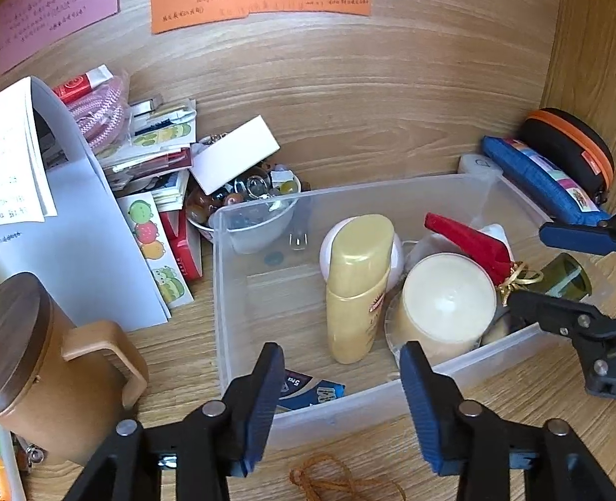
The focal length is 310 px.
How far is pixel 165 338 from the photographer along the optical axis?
0.23 metres

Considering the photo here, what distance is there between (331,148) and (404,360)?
27.9 centimetres

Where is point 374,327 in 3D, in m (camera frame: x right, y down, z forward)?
(0.040, 0.047, 0.180)

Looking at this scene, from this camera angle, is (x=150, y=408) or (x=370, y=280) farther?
(x=150, y=408)

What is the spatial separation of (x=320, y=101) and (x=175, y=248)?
0.663ft

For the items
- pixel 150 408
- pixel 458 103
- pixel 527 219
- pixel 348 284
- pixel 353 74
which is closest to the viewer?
pixel 348 284

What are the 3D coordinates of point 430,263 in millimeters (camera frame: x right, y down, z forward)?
(68, 7, 160)

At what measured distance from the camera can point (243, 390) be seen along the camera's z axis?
0.09 metres

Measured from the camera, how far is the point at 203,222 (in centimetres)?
24.8

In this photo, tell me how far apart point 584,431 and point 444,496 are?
0.13 meters

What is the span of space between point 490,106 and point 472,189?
19.8cm

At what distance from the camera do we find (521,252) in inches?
9.09

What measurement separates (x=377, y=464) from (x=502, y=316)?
0.12 metres

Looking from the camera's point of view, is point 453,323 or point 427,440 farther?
point 453,323

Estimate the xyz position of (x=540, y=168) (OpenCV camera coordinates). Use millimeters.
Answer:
(286, -111, 294)

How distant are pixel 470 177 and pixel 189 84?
0.28m

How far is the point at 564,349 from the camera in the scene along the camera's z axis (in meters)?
0.18

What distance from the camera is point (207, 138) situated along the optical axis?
262 mm

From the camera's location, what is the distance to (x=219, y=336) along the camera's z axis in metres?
0.14

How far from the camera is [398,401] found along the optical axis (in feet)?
0.50

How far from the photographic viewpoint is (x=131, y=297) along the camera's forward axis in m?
0.22

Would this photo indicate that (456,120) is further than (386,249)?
Yes

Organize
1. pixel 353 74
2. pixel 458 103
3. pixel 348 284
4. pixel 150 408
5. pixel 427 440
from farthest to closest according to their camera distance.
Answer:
pixel 458 103 → pixel 353 74 → pixel 150 408 → pixel 348 284 → pixel 427 440
